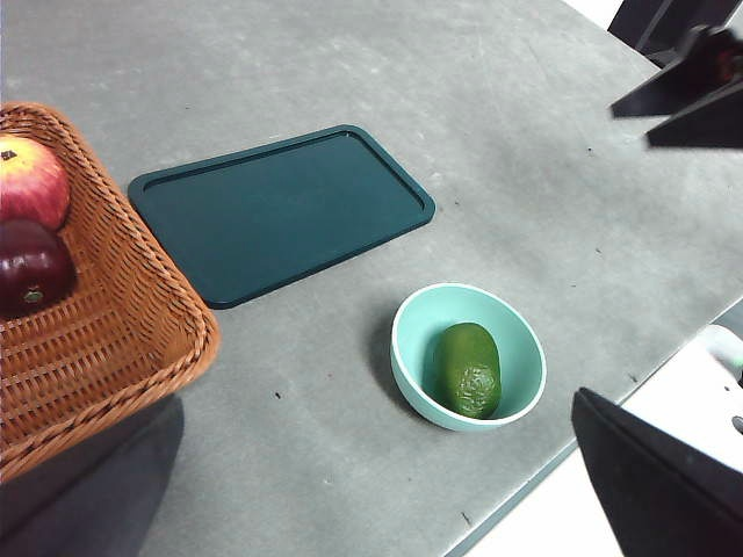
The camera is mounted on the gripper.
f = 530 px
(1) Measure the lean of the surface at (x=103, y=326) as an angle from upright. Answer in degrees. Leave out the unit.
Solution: 89
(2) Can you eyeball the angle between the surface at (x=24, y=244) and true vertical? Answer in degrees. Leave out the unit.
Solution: 71
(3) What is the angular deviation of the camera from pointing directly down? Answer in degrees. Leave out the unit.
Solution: 41
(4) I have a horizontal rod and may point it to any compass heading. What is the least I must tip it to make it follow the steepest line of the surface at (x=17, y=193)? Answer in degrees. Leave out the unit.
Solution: 47
